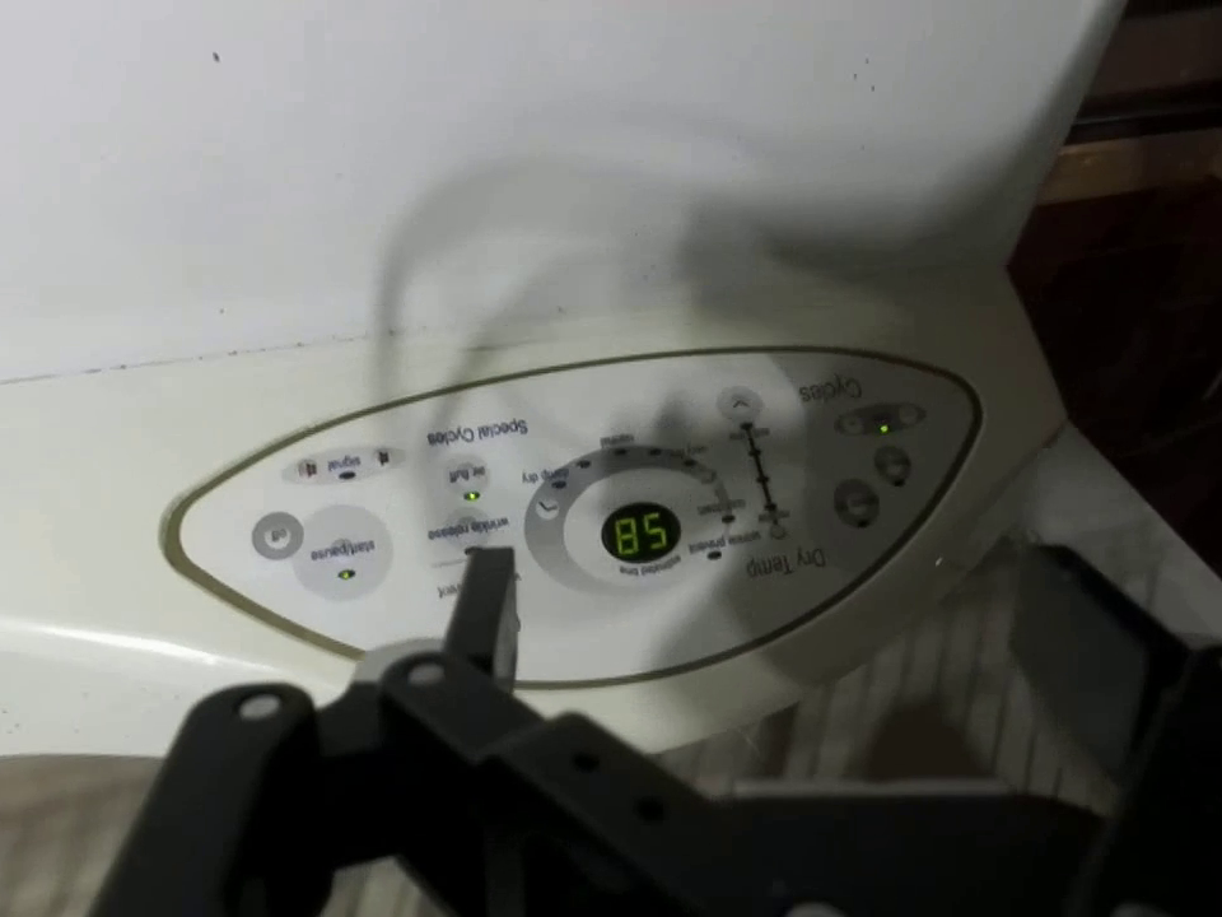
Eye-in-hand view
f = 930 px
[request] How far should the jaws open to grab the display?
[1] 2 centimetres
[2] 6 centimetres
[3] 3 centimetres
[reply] [3] 3 centimetres
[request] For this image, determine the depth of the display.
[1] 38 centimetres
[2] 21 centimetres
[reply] [1] 38 centimetres
